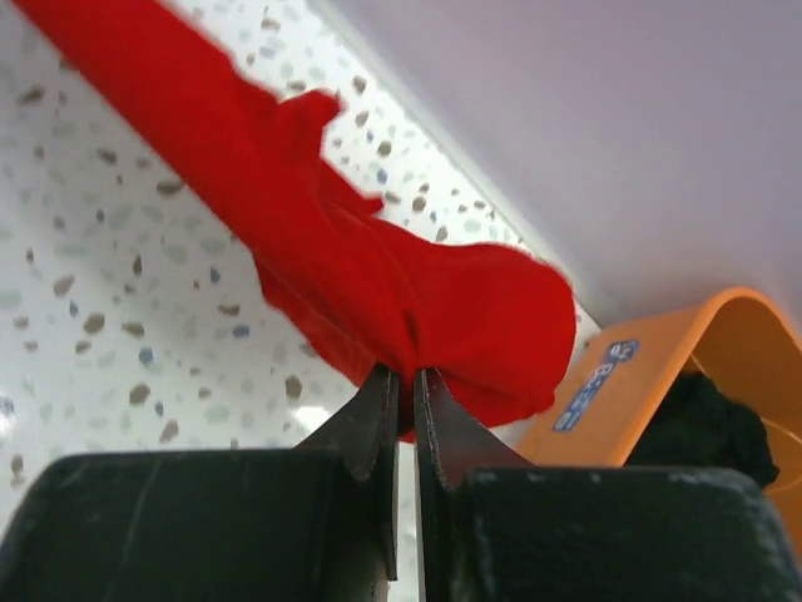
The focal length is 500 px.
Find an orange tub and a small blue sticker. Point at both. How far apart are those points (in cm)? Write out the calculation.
Orange tub: pixel (736, 337), depth ≈ 50.4 cm
Small blue sticker: pixel (622, 351), depth ≈ 48.1 cm
Gap across the image ≈ 13.0 cm
Depth gap = 50.4 − 48.1 = 2.3 cm
Distance = √(gap across the image² + depth gap²) = √(13.0² + 2.3²) = 13.2 cm
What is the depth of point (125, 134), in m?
0.452
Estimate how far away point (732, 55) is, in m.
0.347
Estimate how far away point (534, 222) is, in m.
0.582
